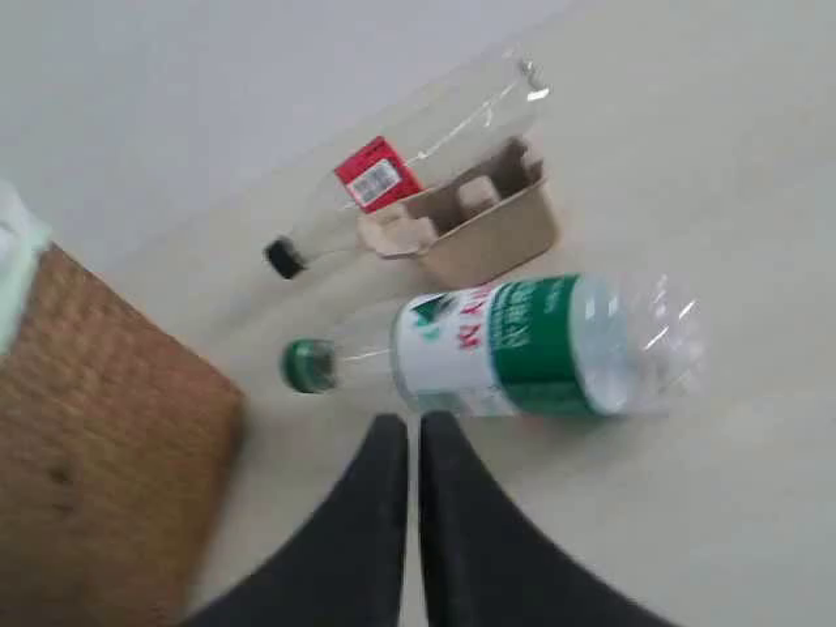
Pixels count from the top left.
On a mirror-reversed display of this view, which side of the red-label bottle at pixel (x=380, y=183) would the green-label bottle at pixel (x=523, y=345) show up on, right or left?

left

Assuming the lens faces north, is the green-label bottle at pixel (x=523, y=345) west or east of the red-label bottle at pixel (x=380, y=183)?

east

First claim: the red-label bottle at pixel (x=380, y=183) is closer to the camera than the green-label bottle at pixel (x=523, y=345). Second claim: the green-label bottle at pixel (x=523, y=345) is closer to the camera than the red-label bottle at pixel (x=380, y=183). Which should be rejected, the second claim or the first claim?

the first claim

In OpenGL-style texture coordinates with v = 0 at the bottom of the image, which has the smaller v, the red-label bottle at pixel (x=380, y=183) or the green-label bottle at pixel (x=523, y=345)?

the green-label bottle

